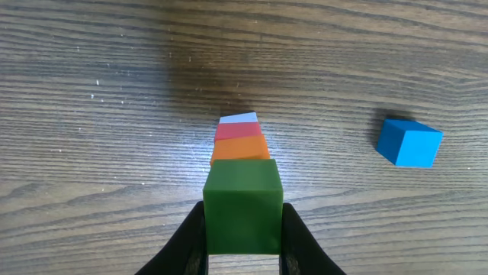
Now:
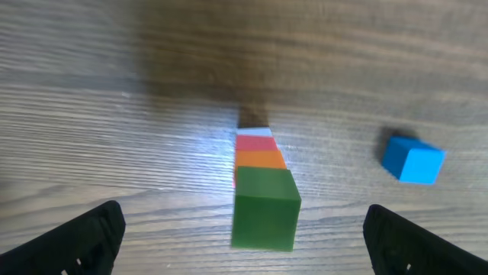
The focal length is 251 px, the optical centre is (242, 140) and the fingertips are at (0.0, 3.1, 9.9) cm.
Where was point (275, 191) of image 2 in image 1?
[254, 183]
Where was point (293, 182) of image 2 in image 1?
[276, 172]
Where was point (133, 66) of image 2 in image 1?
[103, 50]
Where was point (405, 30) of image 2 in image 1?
[398, 0]
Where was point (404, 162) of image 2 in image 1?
[400, 145]
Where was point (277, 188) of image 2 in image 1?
[256, 179]
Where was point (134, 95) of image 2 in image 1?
[107, 83]
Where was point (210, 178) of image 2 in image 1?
[195, 170]
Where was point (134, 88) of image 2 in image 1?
[106, 74]
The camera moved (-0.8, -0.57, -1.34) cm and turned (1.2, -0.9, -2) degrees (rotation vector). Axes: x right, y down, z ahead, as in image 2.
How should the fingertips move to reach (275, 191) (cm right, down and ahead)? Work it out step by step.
In image 1: (254, 183)
Lens distortion: small
With the camera's turn undone = (254, 183) rotated by (-1.2, 0.9, 2) degrees = (256, 189)
Parallax in x = 256 − 275 = -19 px
Pixels from centre = 256 − 242 = 14 px
Depth = (focal length × move right − pixels from centre × move ahead) ÷ parallax = (251 × (-0.8) − 14 × (-1.34)) ÷ (-19) = (-200.8 − (-18.76)) ÷ (-19) = -182.04 ÷ (-19) = 9.6 cm
Right of the camera = (x − centre x) × depth ÷ focal length = (275 − 242) × 9.6 ÷ 251 = 1.3 cm
Down from the camera = (y − centre y) × depth ÷ focal length = (191 − 140) × 9.6 ÷ 251 = 2.0 cm
From the fingertips = (right, down, depth) − fingertips = (1.3, 2.0, 9.6) − (0.0, 3.1, 9.9) = (1.3, -1.1, -0.3) cm
Between the fingers? maybe
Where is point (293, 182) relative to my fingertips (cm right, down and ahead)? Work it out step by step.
In image 1: (276, 172)
Lens distortion: small
With the camera's turn undone = (276, 172) rotated by (-1.2, 0.9, 2) degrees = (279, 179)
Parallax in x = 279 − 293 = -14 px
Pixels from centre = 279 − 242 = 37 px
Depth = (focal length × move right − pixels from centre × move ahead) ÷ parallax = (251 × (-0.8) − 37 × (-1.34)) ÷ (-14) = (-200.8 − (-49.58)) ÷ (-14) = -151.22 ÷ (-14) = 10.8 cm
Right of the camera = (x − centre x) × depth ÷ focal length = (293 − 242) × 10.8 ÷ 251 = 2.2 cm
Down from the camera = (y − centre y) × depth ÷ focal length = (182 − 140) × 10.8 ÷ 251 = 1.8 cm
From the fingertips = (right, down, depth) − fingertips = (2.2, 1.8, 10.8) − (0.0, 3.1, 9.9) = (2.2, -1.3, 0.9) cm
Between the fingers? maybe
